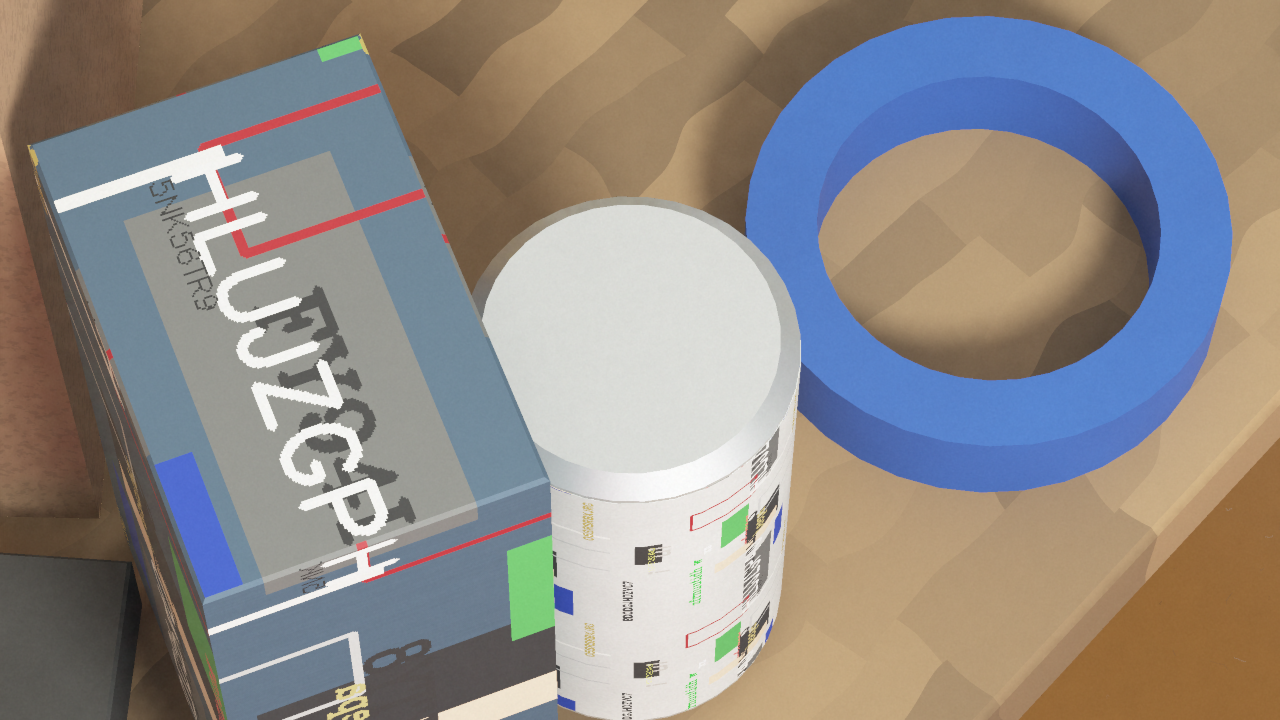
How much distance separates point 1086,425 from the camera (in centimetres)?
93.9

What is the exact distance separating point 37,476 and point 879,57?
210 mm

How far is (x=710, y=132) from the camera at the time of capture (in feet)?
3.274

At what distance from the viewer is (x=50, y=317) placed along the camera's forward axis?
870 mm

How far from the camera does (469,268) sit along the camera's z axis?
0.982m

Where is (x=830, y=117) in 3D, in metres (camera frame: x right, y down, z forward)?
(0.043, -0.054, 0.972)

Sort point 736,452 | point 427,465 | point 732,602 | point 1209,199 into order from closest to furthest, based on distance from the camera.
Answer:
point 427,465 < point 736,452 < point 732,602 < point 1209,199

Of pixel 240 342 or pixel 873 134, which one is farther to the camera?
pixel 873 134

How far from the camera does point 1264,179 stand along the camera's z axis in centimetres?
99.3

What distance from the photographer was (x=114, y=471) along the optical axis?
0.898 meters

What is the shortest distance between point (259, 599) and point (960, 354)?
25.6 cm

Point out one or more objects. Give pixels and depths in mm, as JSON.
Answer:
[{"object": "can", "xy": [652, 442], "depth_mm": 828}, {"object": "box", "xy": [303, 405], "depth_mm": 772}]

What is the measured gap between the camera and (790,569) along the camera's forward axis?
3.117ft

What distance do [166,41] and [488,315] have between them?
19.7 cm

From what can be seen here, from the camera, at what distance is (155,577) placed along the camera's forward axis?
88.4 centimetres

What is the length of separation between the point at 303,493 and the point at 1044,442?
0.745 feet

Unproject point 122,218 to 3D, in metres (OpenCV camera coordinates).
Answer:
(-0.094, -0.026, 0.788)

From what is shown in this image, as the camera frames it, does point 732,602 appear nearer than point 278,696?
No
